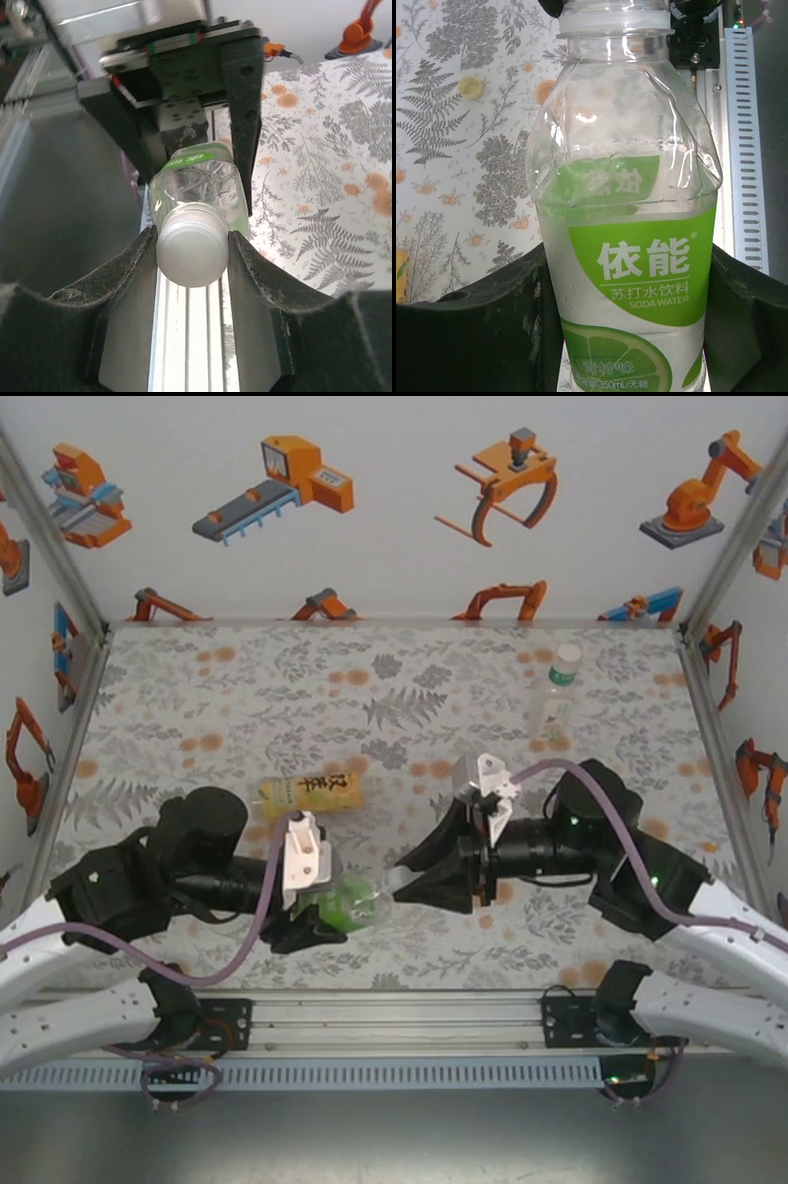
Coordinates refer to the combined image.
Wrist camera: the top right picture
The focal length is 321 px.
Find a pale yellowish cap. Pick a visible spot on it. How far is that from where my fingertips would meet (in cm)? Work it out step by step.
Where the fingertips would meet: pixel (631, 236), depth ~ 14.9 cm
Pale yellowish cap: pixel (470, 86), depth ~ 43.5 cm
Ahead = object depth - fingertip depth = 43.5 - 14.9 = 28.6 cm
Right of the fingertips ~ -21.8 cm
Down from the fingertips ~ -17.0 cm
Distance = sqrt(ahead**2 + right**2 + down**2) = sqrt(28.6**2 + (-21.8)**2 + (-17.0)**2) = 39.8 cm
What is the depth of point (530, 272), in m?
0.093
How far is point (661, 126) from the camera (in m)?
0.085
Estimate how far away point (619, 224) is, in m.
0.085
